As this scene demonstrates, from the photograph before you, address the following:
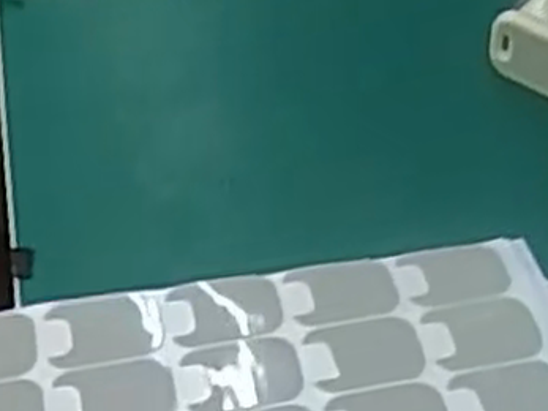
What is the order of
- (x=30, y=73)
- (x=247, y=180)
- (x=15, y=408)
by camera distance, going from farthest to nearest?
(x=247, y=180) → (x=30, y=73) → (x=15, y=408)

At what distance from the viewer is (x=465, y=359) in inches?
14.05

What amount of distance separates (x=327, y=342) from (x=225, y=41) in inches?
9.40

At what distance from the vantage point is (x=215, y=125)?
614 mm

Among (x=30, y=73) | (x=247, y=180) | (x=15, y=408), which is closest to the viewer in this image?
(x=15, y=408)

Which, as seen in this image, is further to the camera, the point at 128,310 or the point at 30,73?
the point at 30,73

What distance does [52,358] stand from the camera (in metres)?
0.361

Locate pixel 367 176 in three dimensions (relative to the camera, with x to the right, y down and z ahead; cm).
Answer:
(5.2, -1.6, 67.1)

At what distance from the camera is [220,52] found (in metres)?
0.574

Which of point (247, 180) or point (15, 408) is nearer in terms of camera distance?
point (15, 408)

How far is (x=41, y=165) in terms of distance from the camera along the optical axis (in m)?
0.633

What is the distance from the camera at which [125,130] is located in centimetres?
61.2

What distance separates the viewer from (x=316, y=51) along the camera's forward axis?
591 millimetres

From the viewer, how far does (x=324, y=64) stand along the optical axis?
60.1 centimetres

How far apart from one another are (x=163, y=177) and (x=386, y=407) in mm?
324

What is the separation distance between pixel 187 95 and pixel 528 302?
267 mm

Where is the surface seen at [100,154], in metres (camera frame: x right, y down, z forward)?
(-0.089, -0.026, 0.630)

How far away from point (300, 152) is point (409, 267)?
0.270 m

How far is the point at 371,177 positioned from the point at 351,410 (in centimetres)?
33.5

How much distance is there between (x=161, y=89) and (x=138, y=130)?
1.40 inches

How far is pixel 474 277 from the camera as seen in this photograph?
0.381m

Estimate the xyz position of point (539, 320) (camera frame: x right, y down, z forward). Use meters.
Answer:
(0.082, 0.035, 0.369)

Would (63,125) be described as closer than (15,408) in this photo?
No
